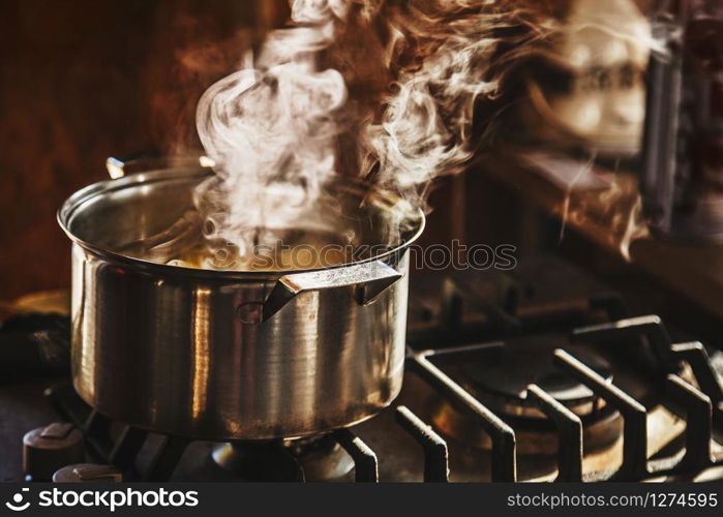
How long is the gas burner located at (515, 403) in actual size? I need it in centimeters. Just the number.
13
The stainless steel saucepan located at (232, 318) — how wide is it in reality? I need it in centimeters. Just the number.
21
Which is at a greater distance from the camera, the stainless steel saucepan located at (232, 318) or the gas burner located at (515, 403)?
gas burner
